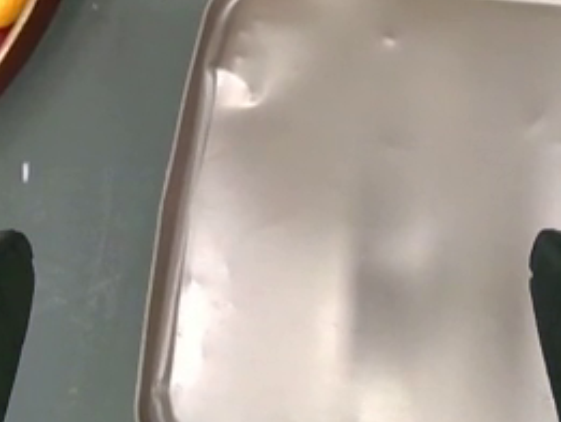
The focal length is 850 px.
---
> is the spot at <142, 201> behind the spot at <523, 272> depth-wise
yes
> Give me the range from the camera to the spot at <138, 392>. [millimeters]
311 mm
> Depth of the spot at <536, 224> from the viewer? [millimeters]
282 mm
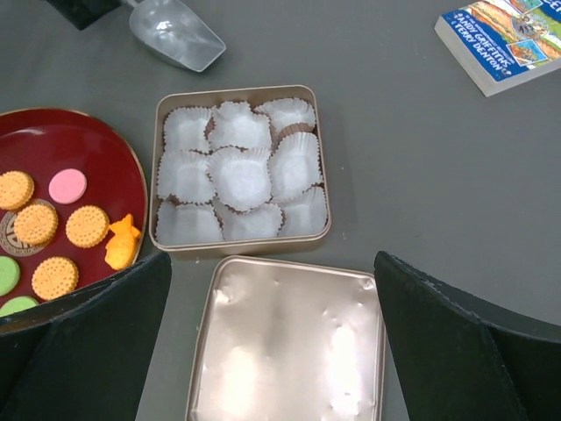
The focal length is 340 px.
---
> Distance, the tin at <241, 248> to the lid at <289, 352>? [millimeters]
118 mm
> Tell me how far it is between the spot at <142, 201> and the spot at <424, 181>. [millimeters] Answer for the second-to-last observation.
108 mm
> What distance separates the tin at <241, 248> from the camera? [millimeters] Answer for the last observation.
359 mm
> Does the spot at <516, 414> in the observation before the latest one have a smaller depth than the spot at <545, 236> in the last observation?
yes
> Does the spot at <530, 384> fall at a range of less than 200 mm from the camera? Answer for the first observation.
no
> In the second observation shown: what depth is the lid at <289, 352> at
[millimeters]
355 mm
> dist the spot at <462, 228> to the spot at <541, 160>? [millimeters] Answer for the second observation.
143 mm
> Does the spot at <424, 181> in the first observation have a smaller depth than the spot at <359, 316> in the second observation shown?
yes
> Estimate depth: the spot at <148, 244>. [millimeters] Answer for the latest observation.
395 mm
